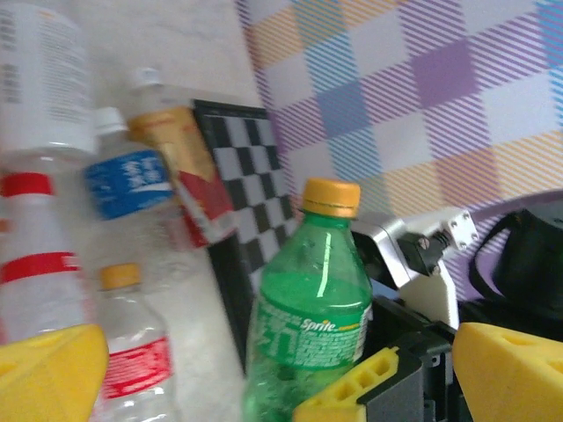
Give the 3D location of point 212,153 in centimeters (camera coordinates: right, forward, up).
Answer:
(-7.5, 40.5, 6.9)

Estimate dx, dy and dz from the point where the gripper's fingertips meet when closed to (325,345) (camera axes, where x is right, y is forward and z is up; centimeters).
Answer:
(2.4, 7.7, -3.0)

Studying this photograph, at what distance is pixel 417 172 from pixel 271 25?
40.0 centimetres

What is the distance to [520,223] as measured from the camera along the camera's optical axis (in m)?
0.209

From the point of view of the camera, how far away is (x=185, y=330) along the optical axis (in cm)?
36.9

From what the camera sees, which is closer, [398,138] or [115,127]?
[115,127]

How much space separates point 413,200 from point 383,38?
287 mm

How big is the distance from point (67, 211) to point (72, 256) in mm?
61

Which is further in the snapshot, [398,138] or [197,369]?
[398,138]

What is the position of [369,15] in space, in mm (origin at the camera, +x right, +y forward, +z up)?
(162, 594, 341)

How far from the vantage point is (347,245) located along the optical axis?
181 millimetres

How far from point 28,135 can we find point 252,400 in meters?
0.210

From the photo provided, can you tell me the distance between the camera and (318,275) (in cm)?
17.2

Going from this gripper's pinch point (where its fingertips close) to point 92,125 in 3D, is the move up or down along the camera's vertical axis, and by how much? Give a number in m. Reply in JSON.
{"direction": "up", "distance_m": 0.098}

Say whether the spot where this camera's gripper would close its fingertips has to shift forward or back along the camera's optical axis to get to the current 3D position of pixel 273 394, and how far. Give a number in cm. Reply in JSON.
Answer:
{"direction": "forward", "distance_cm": 9.0}

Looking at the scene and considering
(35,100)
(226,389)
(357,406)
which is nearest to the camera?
(357,406)

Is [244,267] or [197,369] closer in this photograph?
[197,369]

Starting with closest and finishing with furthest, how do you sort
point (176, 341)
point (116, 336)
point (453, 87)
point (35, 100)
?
1. point (35, 100)
2. point (116, 336)
3. point (176, 341)
4. point (453, 87)

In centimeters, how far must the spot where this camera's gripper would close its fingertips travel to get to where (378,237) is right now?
11.9

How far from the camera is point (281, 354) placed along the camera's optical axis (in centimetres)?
17.5

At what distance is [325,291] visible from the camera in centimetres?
17.0

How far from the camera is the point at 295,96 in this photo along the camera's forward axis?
680mm

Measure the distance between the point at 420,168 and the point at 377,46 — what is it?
22.6 cm

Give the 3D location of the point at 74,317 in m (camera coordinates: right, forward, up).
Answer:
(-0.131, 0.221, -0.068)

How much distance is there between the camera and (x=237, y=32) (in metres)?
0.598

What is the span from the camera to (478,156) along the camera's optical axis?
1.839 ft

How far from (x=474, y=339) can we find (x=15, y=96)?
27.1 cm
